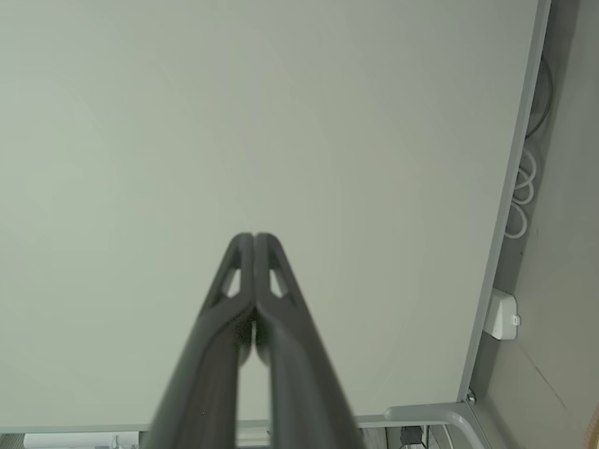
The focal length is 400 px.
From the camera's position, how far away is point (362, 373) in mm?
878

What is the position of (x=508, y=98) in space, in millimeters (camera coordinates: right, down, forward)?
(326, -198, 655)

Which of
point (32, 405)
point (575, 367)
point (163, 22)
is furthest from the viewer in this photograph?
point (32, 405)

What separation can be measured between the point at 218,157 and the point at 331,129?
7.30 inches

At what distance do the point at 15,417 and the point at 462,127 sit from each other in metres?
1.10

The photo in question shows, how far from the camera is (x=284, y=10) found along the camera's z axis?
0.56 metres

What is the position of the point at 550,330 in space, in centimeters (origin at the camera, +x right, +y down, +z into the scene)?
(44.1, 18.8, 74.2)

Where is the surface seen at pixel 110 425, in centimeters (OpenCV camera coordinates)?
(-43.5, 46.7, 87.7)

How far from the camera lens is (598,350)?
63.7cm

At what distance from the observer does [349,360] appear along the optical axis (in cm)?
85.6

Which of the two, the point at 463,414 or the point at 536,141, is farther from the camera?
the point at 463,414

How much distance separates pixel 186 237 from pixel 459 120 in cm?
49.3

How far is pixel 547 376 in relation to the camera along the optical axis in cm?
75.3

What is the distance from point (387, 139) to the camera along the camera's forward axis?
65.9cm

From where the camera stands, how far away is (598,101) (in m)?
0.61

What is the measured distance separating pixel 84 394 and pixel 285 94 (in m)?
0.76

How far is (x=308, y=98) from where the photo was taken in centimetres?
61.7

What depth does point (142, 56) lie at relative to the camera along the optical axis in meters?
0.56

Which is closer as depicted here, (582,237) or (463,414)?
(582,237)

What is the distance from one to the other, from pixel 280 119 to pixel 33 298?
0.57m

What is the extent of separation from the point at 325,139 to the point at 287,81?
10.8 centimetres

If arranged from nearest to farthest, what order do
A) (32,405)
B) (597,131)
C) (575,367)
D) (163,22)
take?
(163,22)
(597,131)
(575,367)
(32,405)
